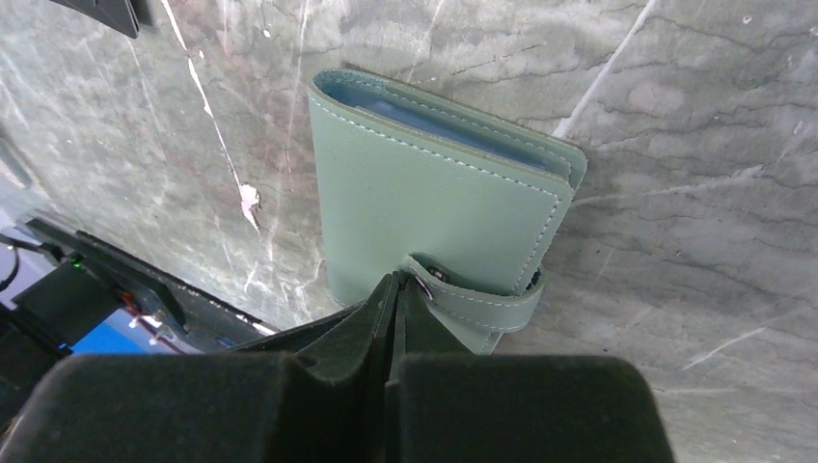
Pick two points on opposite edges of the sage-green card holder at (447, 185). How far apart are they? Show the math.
True span ~ 7.2 cm
Edge pixels: (317, 174), (542, 255)
Span in pixels = sqrt((542 - 317)**2 + (255 - 174)**2) = 239 px
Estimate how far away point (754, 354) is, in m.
0.119
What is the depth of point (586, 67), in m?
0.091
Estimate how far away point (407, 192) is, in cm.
12.0
